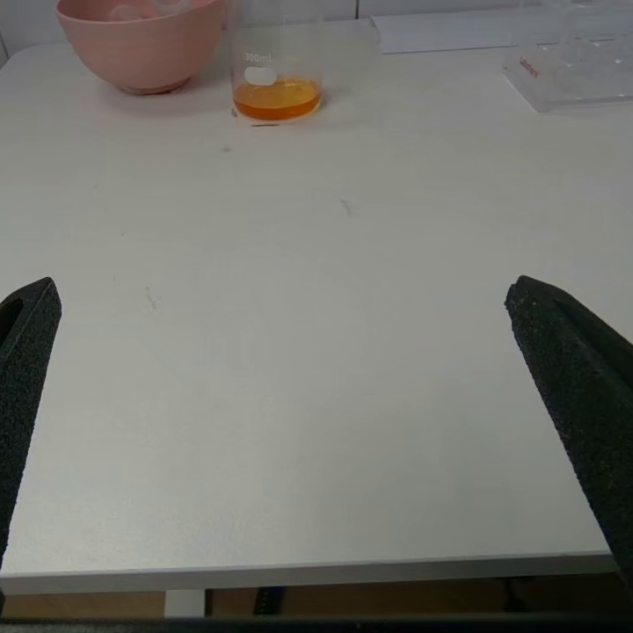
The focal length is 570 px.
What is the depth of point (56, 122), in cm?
48.0
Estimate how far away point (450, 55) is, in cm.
50.5
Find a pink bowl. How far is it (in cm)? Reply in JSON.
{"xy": [144, 54], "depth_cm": 46.2}
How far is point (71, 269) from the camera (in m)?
0.337
